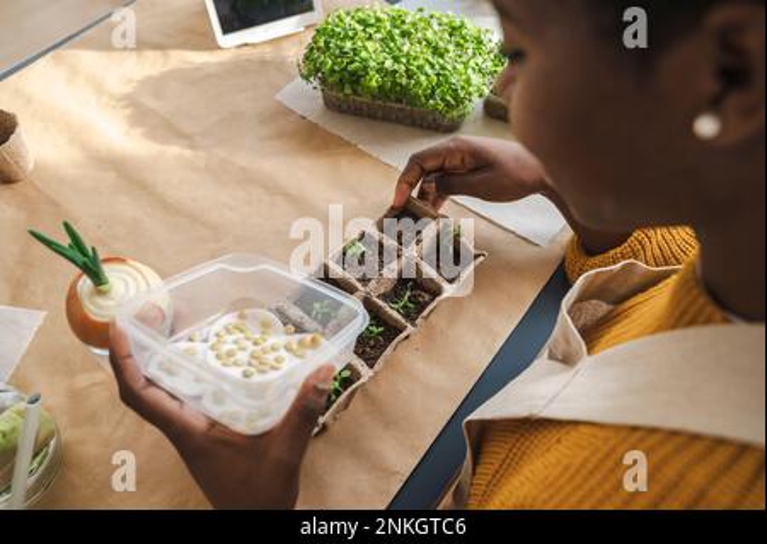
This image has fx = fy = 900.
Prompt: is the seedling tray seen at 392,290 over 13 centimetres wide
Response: nope

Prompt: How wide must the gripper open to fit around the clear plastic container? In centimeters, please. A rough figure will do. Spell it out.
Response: twelve centimetres

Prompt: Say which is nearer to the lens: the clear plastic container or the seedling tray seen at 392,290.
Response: the clear plastic container

